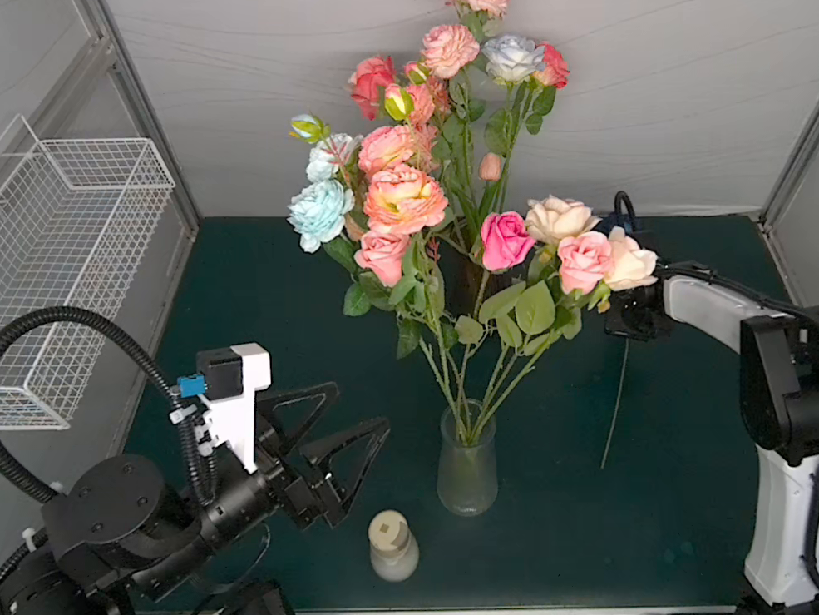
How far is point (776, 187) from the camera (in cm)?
122.7
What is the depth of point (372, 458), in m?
0.494
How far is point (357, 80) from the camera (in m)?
0.825
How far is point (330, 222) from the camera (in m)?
0.600
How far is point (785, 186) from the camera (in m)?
1.199
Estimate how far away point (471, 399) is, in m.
0.745
